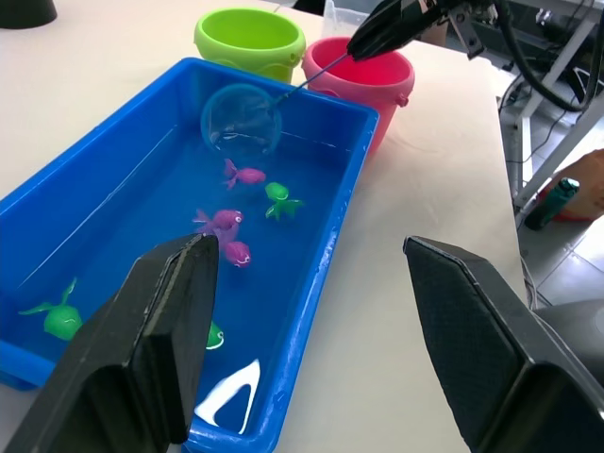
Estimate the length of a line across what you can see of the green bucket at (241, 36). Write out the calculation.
True size ≈ 11.9 cm
Edges: (197, 24), (302, 54)
Size in pixels = √((302 - 197)² + (54 - 24)²) = 109 px
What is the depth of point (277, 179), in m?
0.362
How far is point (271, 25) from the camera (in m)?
0.451
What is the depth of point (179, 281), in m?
0.067
